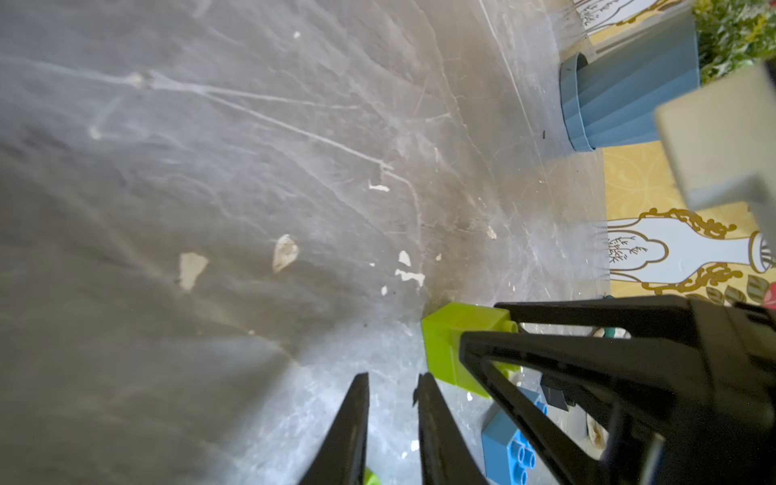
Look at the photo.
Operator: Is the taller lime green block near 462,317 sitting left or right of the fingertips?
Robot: right
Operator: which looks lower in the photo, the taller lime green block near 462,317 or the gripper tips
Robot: the gripper tips
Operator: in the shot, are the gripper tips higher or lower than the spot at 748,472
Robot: higher
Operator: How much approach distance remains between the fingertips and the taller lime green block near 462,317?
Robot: 5.3 cm
